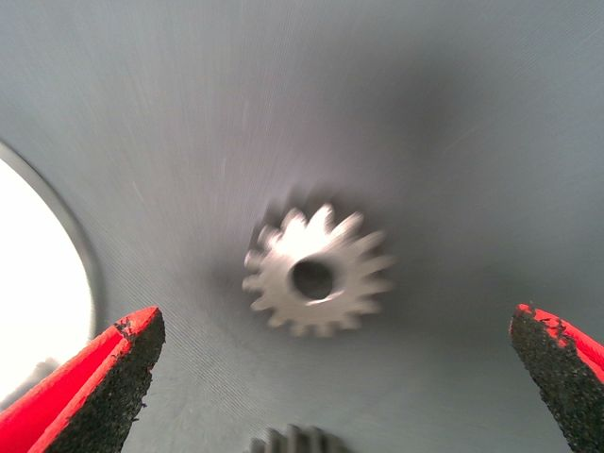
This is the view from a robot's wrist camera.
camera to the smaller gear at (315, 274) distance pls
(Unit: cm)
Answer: Approximately 12.2 cm.
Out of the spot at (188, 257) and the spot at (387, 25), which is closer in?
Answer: The spot at (387, 25).
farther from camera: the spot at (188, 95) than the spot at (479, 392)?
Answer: No.
